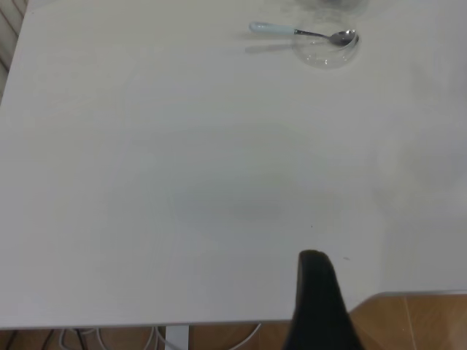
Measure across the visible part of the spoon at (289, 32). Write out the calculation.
Physical size ≈ 13.8 cm
Endpoints: (249, 29), (353, 38)
Size in the image = √((353 − 249)² + (38 − 29)²) = 104 px
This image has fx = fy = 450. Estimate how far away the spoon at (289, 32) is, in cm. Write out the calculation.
Depth = focal length × physical size / size in the image = 450 × 13.8 / 104 = 59.7 cm
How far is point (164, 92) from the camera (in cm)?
57.2
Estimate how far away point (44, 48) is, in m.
0.61
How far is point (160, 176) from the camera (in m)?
0.52
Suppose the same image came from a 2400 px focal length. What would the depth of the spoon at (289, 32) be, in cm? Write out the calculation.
Depth = focal length × physical size / size in the image = 2400 × 13.8 / 104 = 318.5 cm
